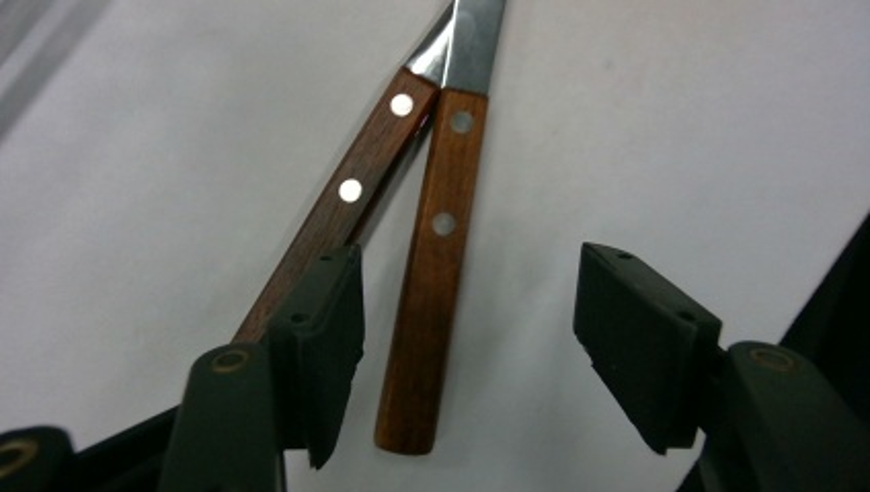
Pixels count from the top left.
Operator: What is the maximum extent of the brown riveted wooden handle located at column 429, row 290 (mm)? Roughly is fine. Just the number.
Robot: 96
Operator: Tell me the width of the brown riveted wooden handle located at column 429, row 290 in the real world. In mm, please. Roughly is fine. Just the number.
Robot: 14
